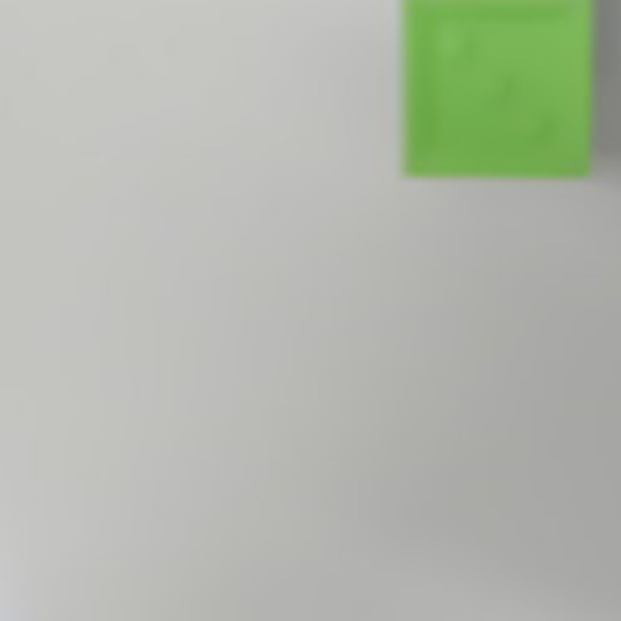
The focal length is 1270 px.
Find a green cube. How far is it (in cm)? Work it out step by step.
Pixel: (496, 39)
Endpoints: (405, 71), (591, 71)
Apparent size = 591 − 405 = 186 px
Actual size ≈ 5.2 cm
Distance = focal length × actual size / apparent size = 1270 × 5.2 / 186 = 35.5 cm
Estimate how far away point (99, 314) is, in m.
0.489
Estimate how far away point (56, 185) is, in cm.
47.5
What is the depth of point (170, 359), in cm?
49.5
